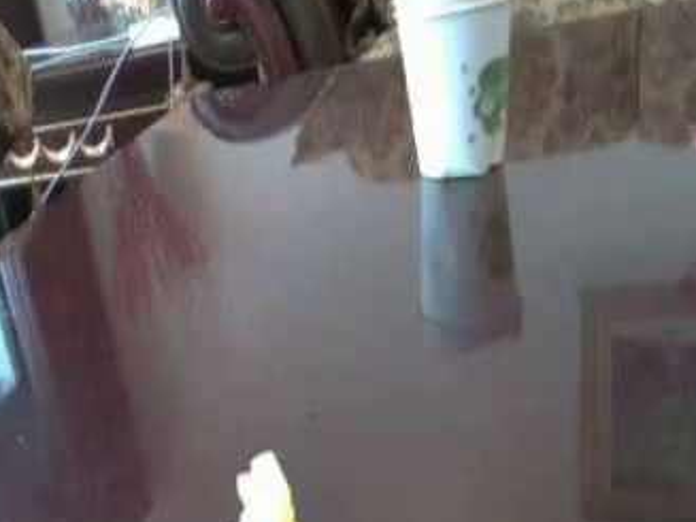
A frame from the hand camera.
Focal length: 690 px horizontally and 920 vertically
Question: Is pixel <147, 454> at a shallower depth than pixel <533, 75>?
Answer: Yes

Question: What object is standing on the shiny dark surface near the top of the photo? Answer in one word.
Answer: Cup

Question: Estimate the camera's range to pixel <575, 354>. Report lengths in millimetres. Number only.
Answer: 294

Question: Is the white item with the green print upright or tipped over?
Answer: Upright

Question: The table at <73, 478> — depth? Report lengths in millimetres. Number only.
Answer: 267

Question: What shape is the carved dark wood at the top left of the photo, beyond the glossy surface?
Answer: It curls round in a scroll, like a spiral.

Question: Work out how far the table at <73, 478> is from pixel <111, 493>. Report lengths in millimetres. Number only.
Answer: 24

